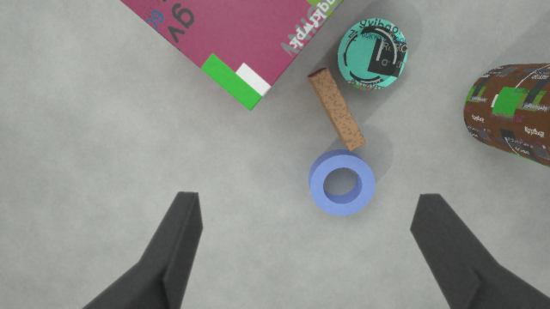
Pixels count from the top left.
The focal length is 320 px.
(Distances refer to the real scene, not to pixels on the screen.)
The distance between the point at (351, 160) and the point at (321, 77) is 75 millimetres.
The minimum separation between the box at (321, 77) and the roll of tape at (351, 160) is 8 millimetres.
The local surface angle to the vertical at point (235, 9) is 90 deg.
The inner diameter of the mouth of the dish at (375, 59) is 43 millimetres.
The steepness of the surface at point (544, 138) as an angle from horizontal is 90 deg.
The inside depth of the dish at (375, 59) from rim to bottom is 11 millimetres.
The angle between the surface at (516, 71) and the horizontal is 90 deg.
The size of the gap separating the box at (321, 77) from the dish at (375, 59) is 10 millimetres.
